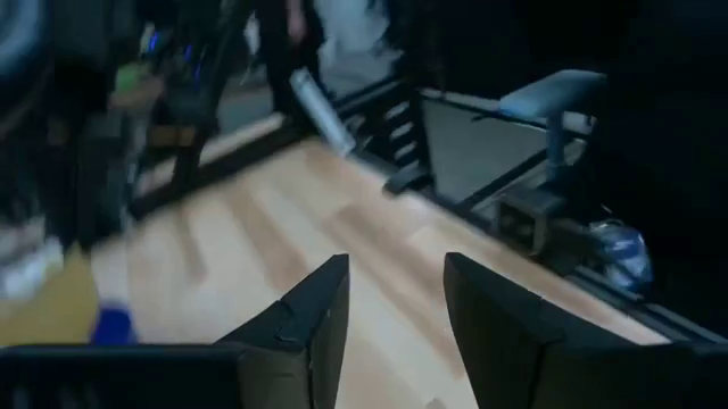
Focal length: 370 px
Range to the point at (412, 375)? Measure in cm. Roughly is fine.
25 cm
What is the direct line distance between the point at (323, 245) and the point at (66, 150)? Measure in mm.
232 mm
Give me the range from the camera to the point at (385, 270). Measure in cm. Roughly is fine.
34 cm
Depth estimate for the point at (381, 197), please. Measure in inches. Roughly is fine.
17 in
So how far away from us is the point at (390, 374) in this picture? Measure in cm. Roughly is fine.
25 cm
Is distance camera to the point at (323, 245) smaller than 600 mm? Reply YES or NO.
YES
